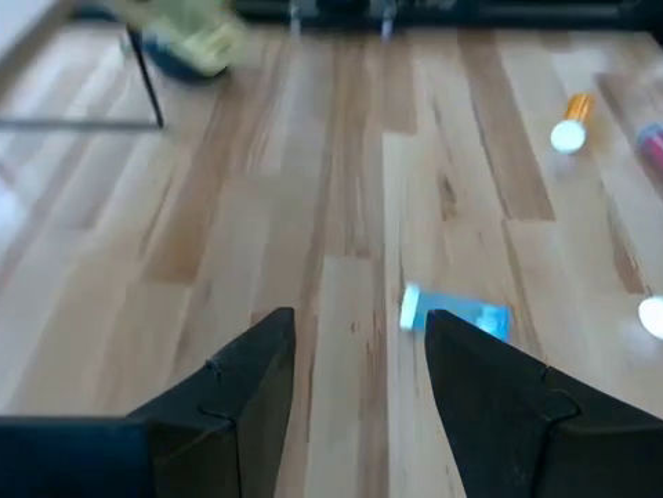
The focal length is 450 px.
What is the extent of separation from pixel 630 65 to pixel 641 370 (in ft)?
1.212

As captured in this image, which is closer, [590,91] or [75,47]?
[590,91]

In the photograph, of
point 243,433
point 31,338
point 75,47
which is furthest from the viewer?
point 75,47

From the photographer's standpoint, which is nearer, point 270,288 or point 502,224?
point 270,288

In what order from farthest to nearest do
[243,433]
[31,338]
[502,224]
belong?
[502,224] → [31,338] → [243,433]

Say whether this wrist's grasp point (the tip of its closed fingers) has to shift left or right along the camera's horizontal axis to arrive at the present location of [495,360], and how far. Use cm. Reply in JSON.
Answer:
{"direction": "right", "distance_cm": 1.9}

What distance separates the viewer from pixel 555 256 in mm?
321

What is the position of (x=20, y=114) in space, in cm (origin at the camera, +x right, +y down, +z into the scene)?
(-30.9, -13.3, 43.7)

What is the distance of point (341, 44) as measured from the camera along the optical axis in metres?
0.514

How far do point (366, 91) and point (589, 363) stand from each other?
1.040 ft

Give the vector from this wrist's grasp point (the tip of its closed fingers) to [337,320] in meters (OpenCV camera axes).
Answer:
(-0.005, 0.026, 0.181)

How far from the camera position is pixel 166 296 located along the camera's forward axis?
0.302m

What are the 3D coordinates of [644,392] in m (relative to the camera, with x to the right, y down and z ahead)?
(0.182, 0.083, 0.259)

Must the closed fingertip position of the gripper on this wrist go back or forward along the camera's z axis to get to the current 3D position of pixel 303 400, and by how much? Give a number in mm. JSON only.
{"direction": "forward", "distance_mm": 148}

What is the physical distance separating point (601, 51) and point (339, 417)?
500 mm

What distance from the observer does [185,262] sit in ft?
1.052

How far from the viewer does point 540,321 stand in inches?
11.38

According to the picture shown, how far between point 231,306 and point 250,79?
279 mm

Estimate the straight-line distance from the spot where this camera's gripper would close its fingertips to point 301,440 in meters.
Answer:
0.161

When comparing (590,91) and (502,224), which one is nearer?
(502,224)

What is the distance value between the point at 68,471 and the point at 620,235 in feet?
1.251

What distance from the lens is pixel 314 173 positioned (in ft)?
1.242

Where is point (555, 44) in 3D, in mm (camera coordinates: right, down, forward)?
(256, -232, 510)

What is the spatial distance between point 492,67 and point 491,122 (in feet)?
0.332

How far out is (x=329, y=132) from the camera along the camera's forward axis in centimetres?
41.4

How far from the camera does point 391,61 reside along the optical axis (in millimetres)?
491

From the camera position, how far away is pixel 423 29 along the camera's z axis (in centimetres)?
53.5
